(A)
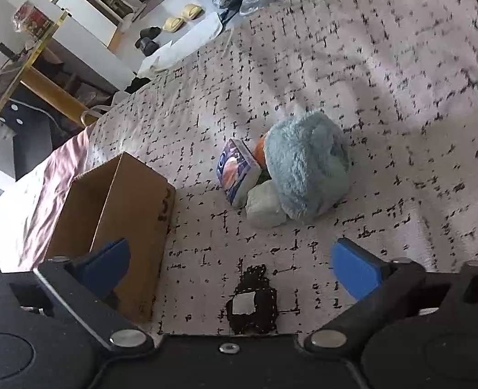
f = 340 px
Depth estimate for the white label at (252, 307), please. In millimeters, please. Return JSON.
{"answer_mm": 288}
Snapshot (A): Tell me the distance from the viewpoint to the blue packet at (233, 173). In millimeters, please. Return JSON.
{"answer_mm": 367}
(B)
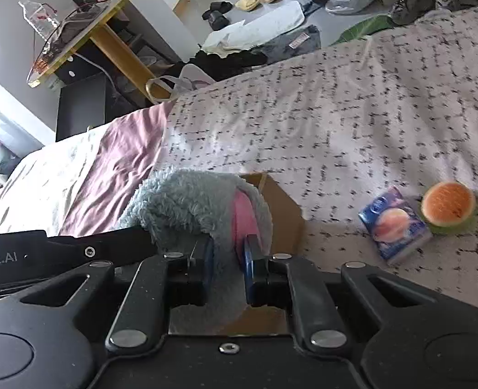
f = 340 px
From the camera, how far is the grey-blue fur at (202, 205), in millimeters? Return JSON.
{"answer_mm": 142}
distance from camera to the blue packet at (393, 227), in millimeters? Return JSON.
{"answer_mm": 302}
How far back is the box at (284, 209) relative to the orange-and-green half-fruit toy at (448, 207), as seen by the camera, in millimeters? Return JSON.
{"answer_mm": 70}
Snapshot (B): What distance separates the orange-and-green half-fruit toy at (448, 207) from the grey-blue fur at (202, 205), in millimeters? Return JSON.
{"answer_mm": 253}
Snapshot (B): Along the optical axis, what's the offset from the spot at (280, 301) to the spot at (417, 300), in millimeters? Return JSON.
{"answer_mm": -23}
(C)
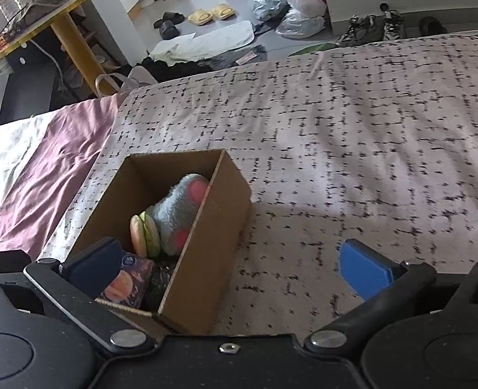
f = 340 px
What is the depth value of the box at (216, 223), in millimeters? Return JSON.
{"answer_mm": 340}
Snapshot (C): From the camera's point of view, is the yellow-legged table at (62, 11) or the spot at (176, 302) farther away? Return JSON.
{"answer": "yellow-legged table at (62, 11)"}
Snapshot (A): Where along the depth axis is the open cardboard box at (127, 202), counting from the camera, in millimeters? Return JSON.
{"answer_mm": 387}
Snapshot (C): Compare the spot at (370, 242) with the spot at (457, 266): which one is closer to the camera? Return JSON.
{"answer": "spot at (457, 266)"}
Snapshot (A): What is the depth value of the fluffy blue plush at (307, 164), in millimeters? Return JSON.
{"answer_mm": 270}
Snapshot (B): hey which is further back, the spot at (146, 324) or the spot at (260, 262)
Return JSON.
{"answer": "spot at (260, 262)"}
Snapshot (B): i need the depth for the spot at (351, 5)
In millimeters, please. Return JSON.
{"answer_mm": 1282}
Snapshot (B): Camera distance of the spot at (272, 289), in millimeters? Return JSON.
{"answer_mm": 93}
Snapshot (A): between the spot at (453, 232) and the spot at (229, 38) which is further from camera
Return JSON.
{"answer": "spot at (229, 38)"}
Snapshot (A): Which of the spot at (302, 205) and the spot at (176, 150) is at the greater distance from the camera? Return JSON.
{"answer": "spot at (176, 150)"}
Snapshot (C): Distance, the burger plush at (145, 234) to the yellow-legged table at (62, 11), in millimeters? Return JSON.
{"answer_mm": 689}
